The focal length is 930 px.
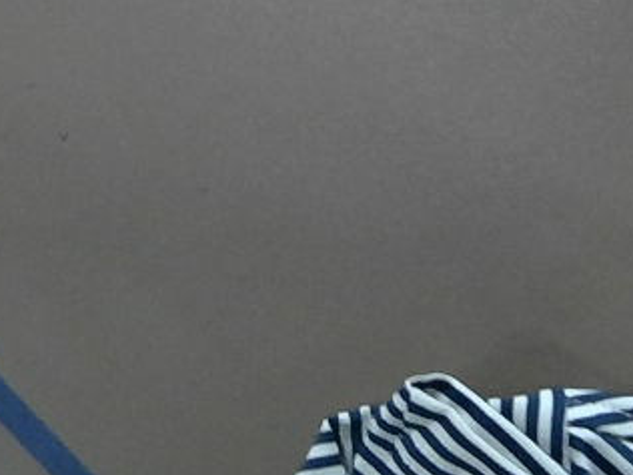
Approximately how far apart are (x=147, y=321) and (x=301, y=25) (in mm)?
96

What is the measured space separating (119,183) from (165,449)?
0.259ft

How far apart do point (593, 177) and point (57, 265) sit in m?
0.159

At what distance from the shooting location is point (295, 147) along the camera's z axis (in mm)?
261

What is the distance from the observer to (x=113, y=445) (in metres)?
0.272

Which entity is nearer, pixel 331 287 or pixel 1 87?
pixel 331 287

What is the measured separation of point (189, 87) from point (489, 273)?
104 millimetres

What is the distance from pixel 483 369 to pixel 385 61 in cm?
8.8

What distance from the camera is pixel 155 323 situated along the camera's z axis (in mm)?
271

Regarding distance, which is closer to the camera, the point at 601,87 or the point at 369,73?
the point at 601,87

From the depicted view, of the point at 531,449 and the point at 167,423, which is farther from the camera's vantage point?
the point at 167,423

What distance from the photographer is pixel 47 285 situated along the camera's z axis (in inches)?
11.18

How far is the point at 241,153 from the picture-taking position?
266mm

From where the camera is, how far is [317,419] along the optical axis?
252mm

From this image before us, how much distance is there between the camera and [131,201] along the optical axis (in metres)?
0.277

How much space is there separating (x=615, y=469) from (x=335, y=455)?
0.071 metres

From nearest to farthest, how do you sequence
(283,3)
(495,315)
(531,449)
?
(531,449) < (495,315) < (283,3)

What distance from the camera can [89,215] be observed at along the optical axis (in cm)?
28.1

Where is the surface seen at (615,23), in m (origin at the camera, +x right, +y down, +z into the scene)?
(0.077, -0.055, 0.234)

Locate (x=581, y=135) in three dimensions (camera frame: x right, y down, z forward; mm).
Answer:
(68, -26, 234)

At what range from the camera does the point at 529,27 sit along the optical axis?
24.1 centimetres

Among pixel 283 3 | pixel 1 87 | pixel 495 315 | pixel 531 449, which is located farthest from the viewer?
pixel 1 87

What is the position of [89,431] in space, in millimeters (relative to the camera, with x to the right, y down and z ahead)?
(-66, 57, 275)
